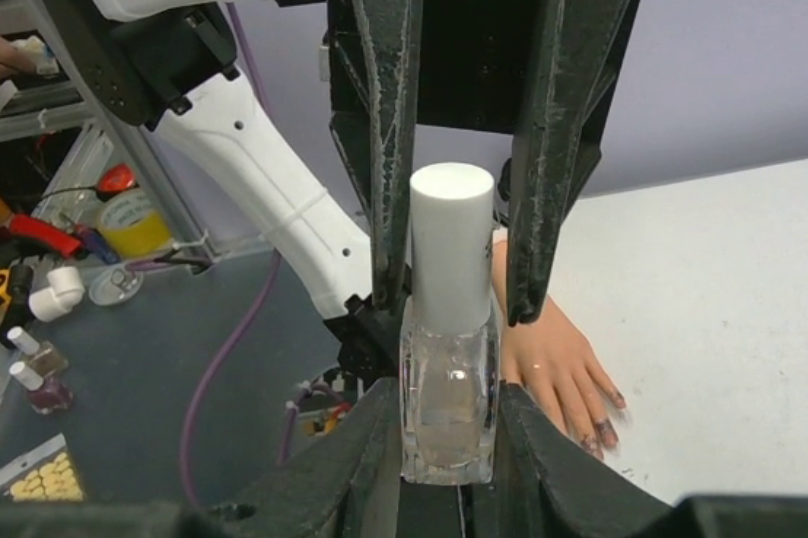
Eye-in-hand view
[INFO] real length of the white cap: 3 cm
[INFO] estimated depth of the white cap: 11 cm
